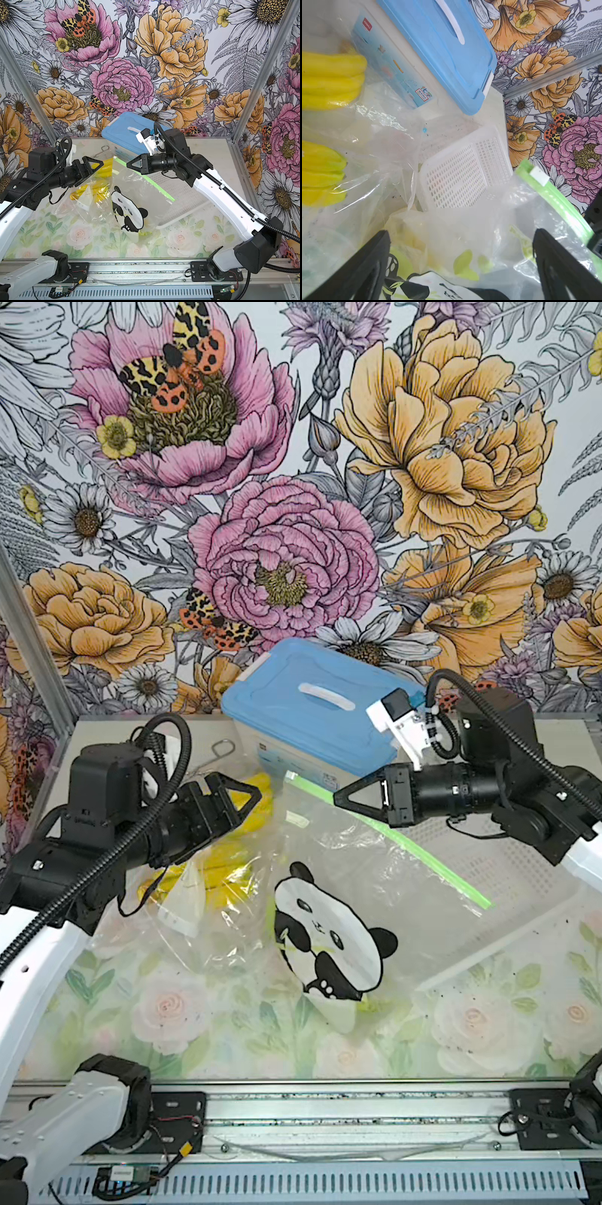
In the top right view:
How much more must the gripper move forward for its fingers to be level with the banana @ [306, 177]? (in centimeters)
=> 11.2 cm
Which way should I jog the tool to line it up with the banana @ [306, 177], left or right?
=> Left
